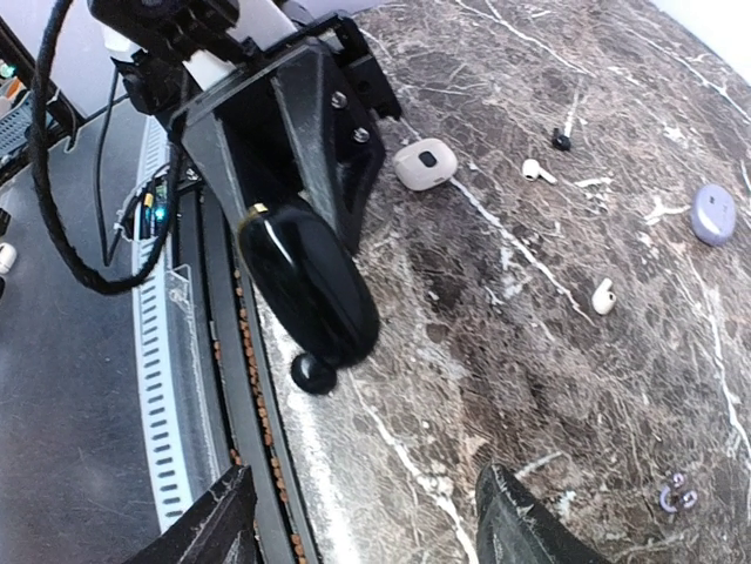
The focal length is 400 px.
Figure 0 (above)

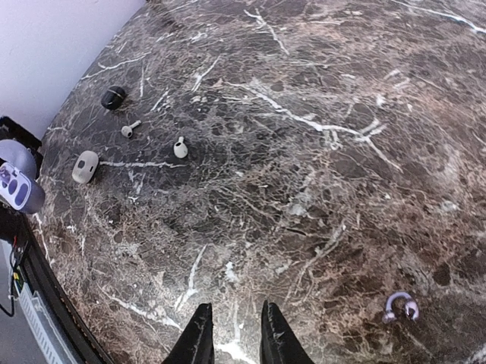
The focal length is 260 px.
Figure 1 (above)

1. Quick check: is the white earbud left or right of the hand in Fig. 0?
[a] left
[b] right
[b] right
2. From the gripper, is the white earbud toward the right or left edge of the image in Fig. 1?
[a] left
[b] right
[a] left
